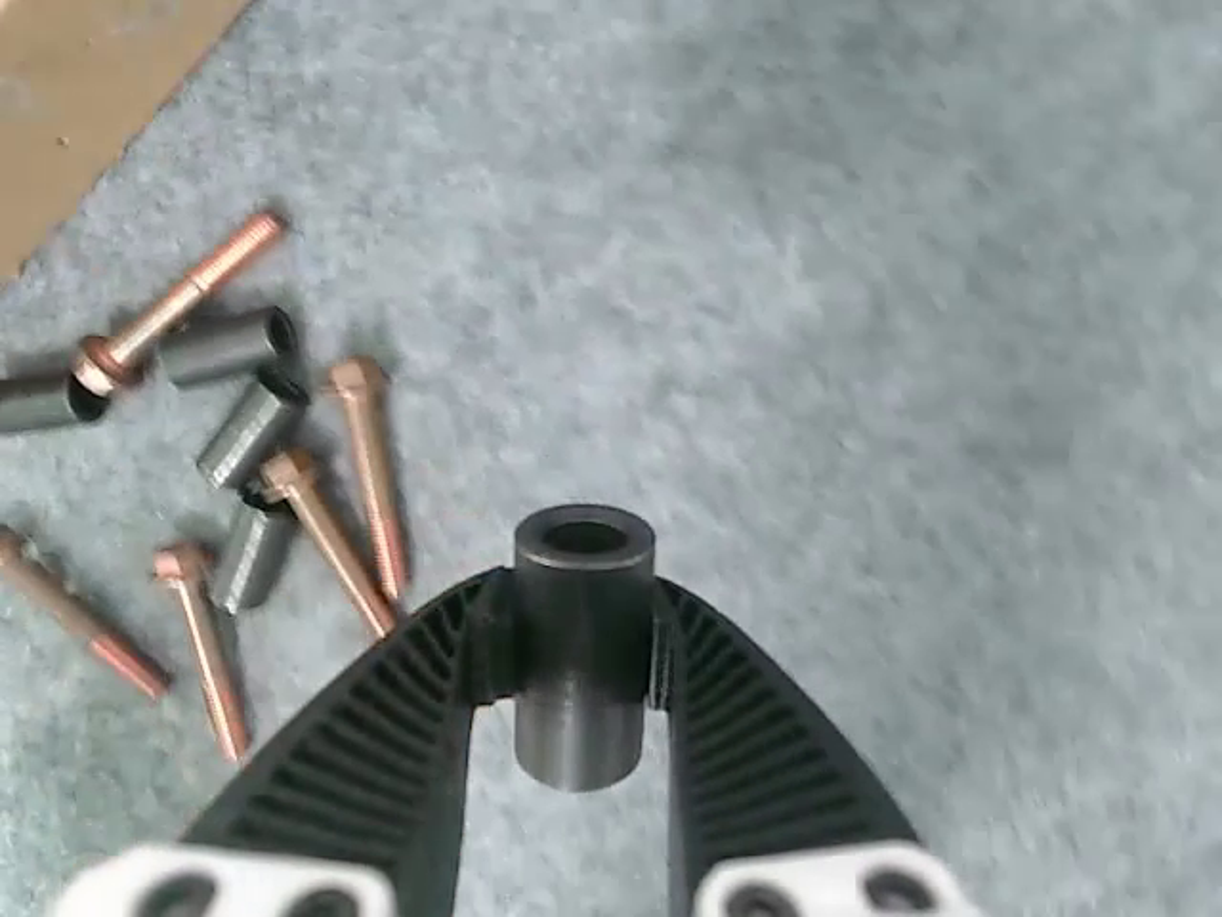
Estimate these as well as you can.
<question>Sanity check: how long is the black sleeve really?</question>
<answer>0.043 meters.</answer>
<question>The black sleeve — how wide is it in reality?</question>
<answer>0.018 meters.</answer>
